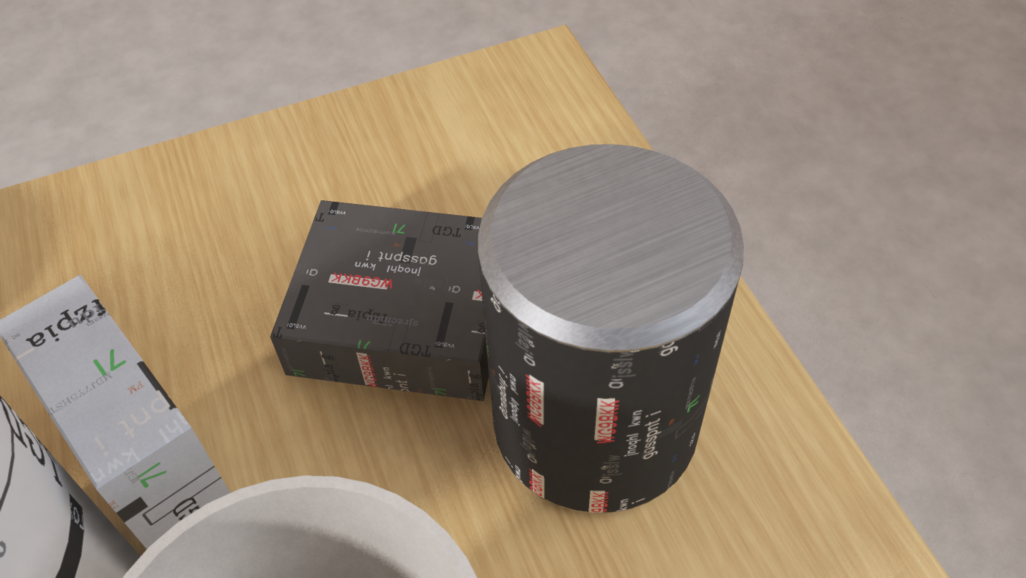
In camera coordinates, the can at pixel (604, 320) has a depth of 25.7 cm.
The box at pixel (111, 410) has a depth from the camera of 26.9 cm.
The spot at (363, 230) is at a depth of 38.4 cm.
From where the picture was taken, the spot at (96, 526) is about 28.5 cm away.
The distance from the camera to the spot at (896, 378) is 131.5 cm.
Looking through the camera, the spot at (249, 524) is about 24.7 cm away.
